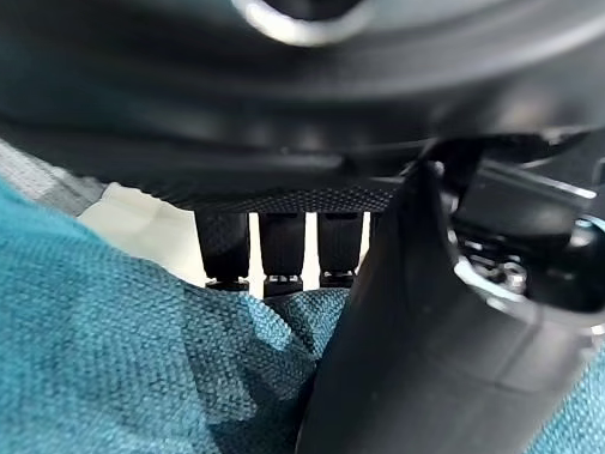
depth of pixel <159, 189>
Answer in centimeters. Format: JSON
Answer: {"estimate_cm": 7.7}
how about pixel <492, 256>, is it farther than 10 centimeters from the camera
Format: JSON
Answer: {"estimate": false}
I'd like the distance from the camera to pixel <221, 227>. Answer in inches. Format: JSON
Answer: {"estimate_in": 4.8}
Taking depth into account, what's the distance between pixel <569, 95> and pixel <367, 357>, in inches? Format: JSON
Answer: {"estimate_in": 1.9}
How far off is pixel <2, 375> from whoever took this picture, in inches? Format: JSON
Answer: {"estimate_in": 3.3}
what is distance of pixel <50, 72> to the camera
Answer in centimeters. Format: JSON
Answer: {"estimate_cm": 5.0}
